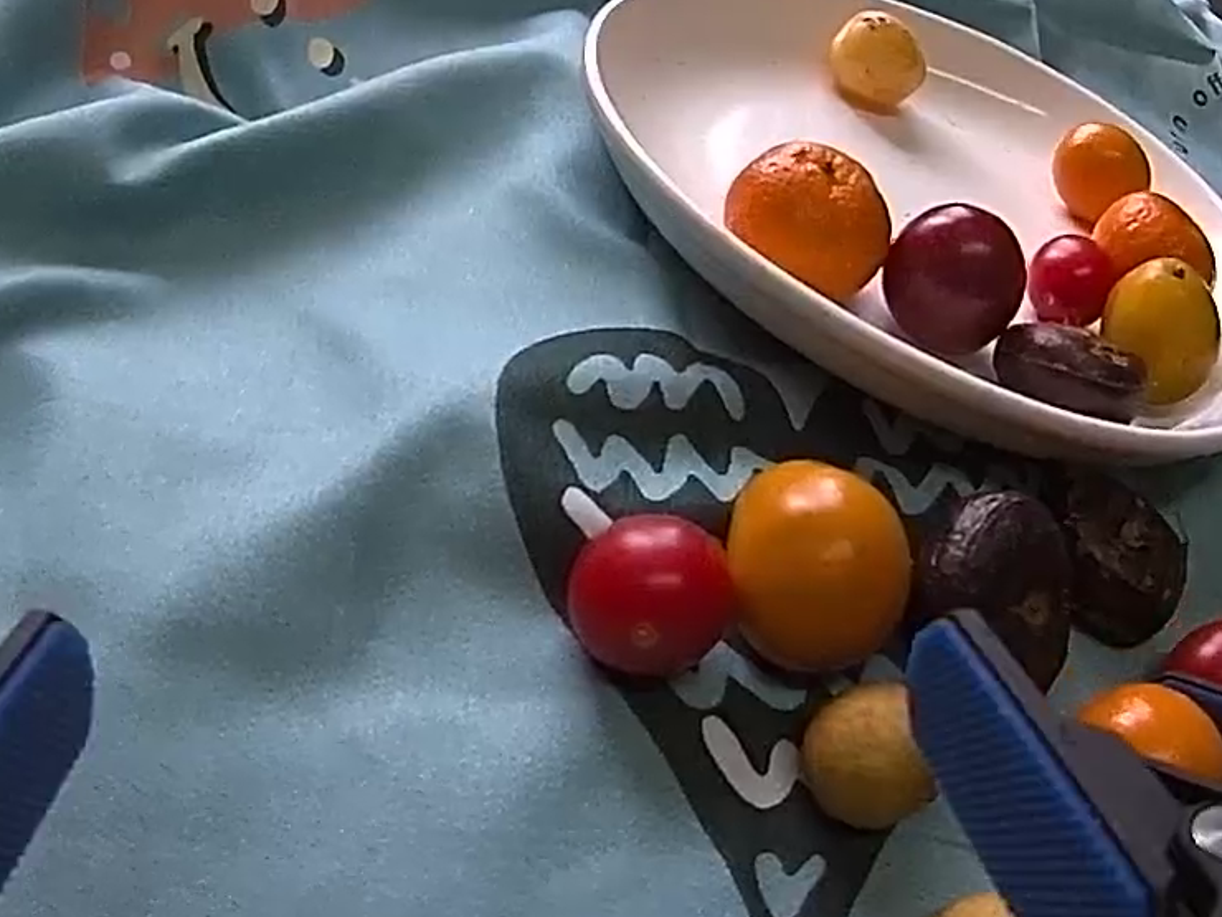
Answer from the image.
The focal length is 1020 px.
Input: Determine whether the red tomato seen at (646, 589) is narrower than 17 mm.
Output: nope
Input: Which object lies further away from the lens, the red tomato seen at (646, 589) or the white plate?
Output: The white plate, by depth.
